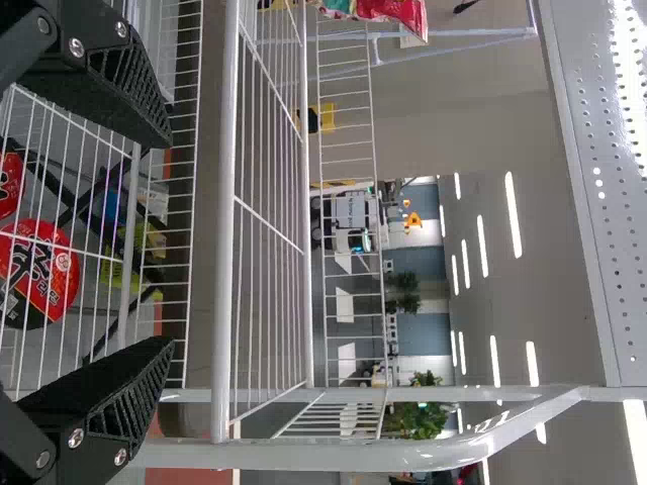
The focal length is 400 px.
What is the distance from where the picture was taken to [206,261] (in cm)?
58.2

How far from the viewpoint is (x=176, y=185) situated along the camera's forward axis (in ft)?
2.003

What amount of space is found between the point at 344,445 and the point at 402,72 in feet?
5.593

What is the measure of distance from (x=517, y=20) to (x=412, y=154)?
718mm

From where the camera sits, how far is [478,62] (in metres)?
1.627

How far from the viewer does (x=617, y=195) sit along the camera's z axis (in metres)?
0.485

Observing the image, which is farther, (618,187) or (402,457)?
(618,187)

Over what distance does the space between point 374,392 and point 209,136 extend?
0.454 m

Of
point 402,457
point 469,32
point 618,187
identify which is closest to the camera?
point 402,457

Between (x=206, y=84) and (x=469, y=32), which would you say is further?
(x=469, y=32)

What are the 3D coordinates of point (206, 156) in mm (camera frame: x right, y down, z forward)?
(-190, -132, 624)

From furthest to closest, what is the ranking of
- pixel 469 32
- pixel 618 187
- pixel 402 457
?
pixel 469 32 > pixel 618 187 > pixel 402 457

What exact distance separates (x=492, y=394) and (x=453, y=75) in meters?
1.496

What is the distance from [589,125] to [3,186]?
825 mm

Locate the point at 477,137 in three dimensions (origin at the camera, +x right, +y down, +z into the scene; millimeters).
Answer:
(717, -493, 1905)

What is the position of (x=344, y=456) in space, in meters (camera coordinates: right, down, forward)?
(0.009, 0.127, 0.232)

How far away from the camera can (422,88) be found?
1.654m

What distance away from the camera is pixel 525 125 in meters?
1.808

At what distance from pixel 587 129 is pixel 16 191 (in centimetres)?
81.1

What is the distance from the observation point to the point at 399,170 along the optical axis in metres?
2.271

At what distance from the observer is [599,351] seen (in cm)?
45.4

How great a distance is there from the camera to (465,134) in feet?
6.158

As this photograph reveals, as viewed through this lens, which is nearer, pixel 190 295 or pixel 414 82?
pixel 190 295
